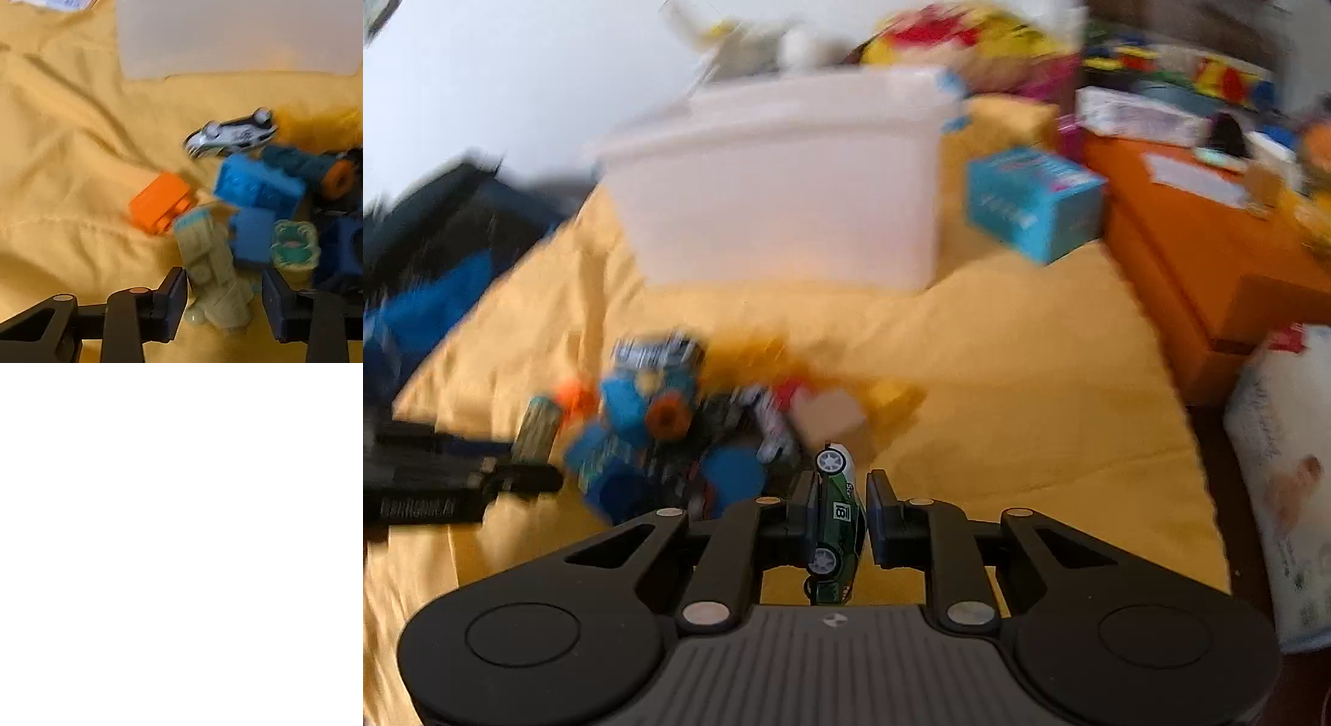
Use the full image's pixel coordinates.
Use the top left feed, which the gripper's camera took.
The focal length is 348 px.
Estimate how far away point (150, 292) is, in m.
0.10
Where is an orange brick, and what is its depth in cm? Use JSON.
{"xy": [159, 204], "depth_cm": 18.6}
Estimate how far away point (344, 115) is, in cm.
23.3
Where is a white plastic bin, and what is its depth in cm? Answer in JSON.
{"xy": [248, 7], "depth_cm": 24.1}
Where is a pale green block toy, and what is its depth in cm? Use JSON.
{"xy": [213, 276], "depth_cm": 14.5}
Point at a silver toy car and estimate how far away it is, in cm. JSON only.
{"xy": [234, 137], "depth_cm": 21.8}
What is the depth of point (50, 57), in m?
0.28
